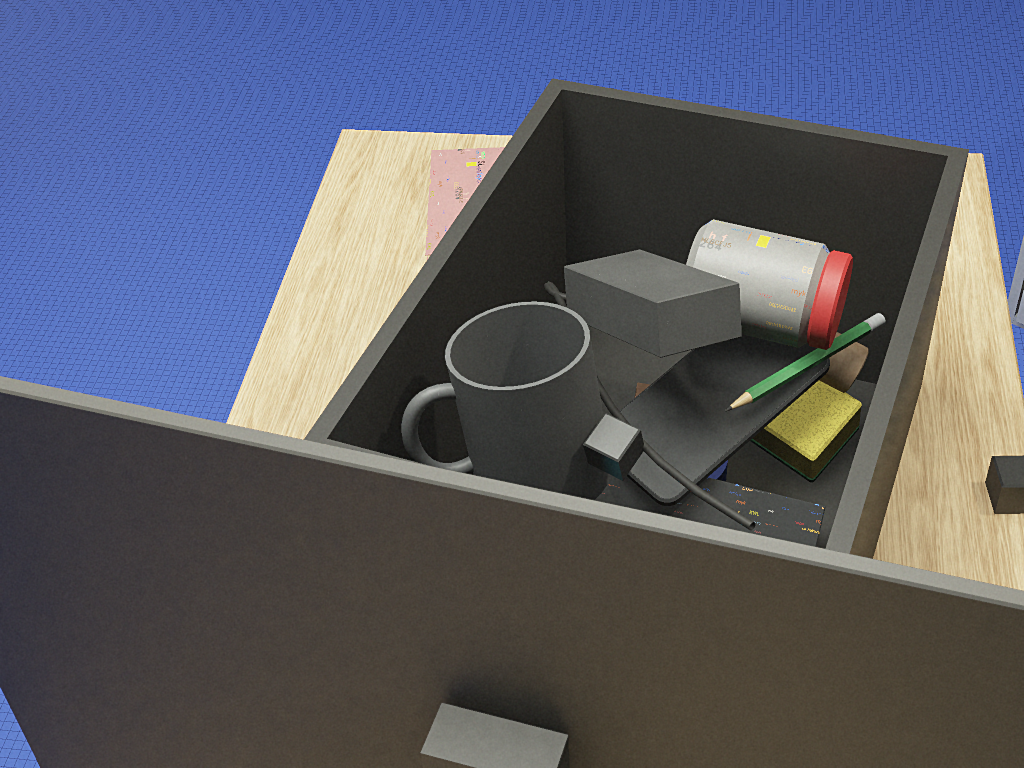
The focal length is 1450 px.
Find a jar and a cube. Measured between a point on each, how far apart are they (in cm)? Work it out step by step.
Jar: at (777, 281), depth ≈ 94.7 cm
Cube: at (614, 446), depth ≈ 84.7 cm
Offset in the image plane ≈ 15.4 cm
Depth offset = 94.7 − 84.7 = 10.0 cm
Straight-line distance = √(offset in the image plane² + depth offset²) = √(15.4² + 10.0²) = 18.4 cm
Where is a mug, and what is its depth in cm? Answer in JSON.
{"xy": [521, 417], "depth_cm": 83.3}
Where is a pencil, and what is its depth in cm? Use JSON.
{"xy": [808, 361], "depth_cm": 97.9}
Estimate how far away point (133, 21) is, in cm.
336.4
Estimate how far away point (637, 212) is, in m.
1.104
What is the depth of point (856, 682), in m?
0.511
